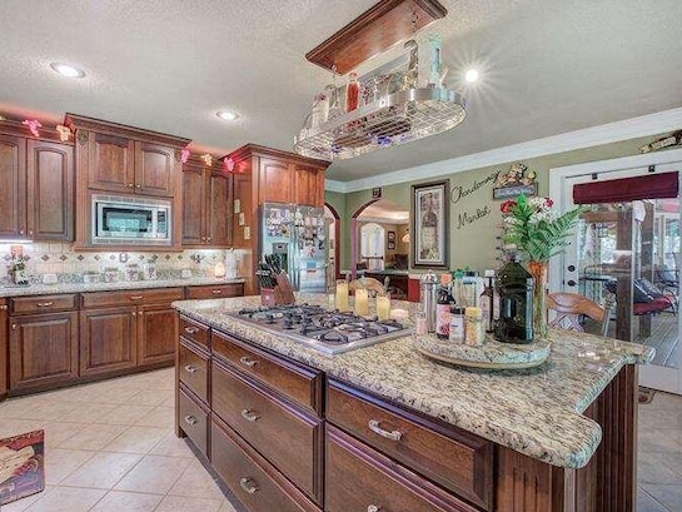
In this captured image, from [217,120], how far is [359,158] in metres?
1.94

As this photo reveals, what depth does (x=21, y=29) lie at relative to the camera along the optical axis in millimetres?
1867

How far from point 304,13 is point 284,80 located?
29.2 inches

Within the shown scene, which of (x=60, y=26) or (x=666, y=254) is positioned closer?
(x=60, y=26)

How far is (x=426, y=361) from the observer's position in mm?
1204

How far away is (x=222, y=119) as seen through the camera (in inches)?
129

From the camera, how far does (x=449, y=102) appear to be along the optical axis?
153cm

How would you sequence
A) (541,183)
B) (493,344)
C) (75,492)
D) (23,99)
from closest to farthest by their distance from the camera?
(493,344)
(75,492)
(23,99)
(541,183)

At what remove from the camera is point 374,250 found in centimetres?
1268

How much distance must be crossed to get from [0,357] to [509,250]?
12.3ft

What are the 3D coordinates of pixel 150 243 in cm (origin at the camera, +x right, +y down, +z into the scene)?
(-203, -13, 367)

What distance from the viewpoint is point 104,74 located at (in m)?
2.37

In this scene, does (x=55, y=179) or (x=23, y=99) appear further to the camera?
(x=55, y=179)

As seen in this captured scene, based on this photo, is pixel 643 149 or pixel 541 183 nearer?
pixel 643 149

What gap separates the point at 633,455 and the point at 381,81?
5.89 feet

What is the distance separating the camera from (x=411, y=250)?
5.32 m

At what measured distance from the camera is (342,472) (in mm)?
1152

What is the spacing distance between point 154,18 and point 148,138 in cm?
204

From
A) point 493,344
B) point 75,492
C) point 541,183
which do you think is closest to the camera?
point 493,344

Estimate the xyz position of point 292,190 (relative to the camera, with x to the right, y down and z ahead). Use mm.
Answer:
(-633, -834, 4522)

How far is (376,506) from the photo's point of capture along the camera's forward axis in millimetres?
1046

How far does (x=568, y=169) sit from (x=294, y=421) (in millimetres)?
3846

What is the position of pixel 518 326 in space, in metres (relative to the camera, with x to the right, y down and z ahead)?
(0.58, 0.23, 1.20)
